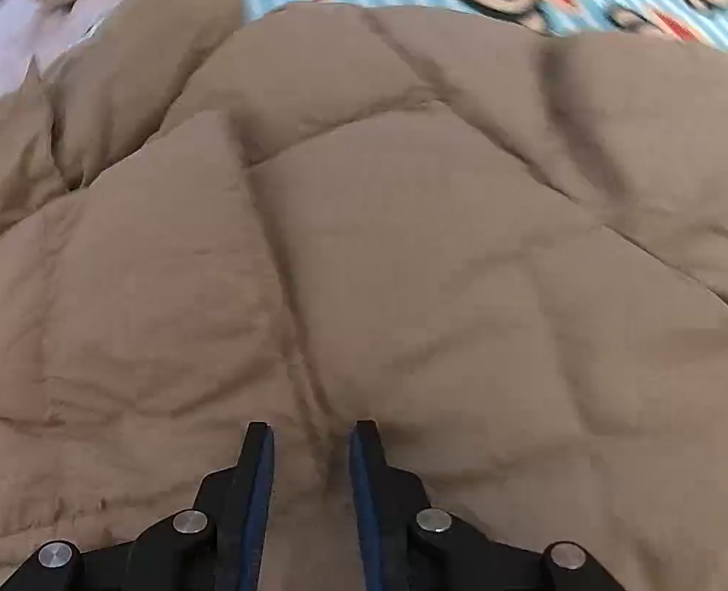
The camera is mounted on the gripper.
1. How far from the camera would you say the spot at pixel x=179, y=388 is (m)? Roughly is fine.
Maybe 0.13 m.
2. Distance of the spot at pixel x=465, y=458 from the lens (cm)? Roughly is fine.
Somewhere near 12 cm.
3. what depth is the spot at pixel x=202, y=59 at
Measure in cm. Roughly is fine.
18 cm or so.
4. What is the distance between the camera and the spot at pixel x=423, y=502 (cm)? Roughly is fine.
The spot at pixel x=423, y=502 sits about 8 cm away.
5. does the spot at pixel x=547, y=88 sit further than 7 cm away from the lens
Yes
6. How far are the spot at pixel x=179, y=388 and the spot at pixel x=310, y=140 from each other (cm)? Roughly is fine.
I get 11 cm.
